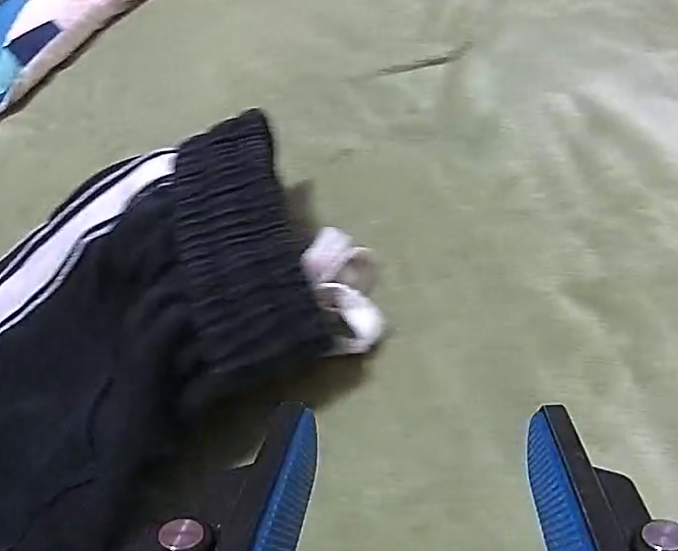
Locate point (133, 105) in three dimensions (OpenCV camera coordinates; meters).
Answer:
(-0.200, -0.160, 0.543)

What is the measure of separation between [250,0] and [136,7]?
0.238 meters

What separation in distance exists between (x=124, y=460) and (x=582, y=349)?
200 millimetres

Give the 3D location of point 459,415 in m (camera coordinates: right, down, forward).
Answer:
(0.048, 0.058, 0.240)

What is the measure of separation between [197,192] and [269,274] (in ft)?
0.228

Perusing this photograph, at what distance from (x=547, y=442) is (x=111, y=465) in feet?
0.671

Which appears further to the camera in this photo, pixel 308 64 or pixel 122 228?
pixel 308 64

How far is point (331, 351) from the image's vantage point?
0.888 feet

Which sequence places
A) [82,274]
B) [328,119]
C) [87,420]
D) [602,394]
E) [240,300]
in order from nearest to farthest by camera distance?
[602,394], [240,300], [87,420], [82,274], [328,119]

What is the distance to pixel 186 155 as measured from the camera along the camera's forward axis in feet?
1.037

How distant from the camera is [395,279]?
0.974 feet

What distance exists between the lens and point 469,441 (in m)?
0.231

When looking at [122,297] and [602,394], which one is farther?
[122,297]

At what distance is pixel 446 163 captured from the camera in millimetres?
335

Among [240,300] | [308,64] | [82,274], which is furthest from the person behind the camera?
[308,64]

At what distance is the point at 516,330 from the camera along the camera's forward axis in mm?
254

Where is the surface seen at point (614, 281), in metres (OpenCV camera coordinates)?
(0.121, 0.003, 0.249)

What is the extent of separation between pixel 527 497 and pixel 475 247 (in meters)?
0.127

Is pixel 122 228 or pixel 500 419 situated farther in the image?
pixel 122 228

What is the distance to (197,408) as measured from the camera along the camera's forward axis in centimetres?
24.8

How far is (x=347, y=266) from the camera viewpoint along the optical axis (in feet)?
0.949

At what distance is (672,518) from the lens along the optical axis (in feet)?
0.596

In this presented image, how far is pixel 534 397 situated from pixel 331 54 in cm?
33.6
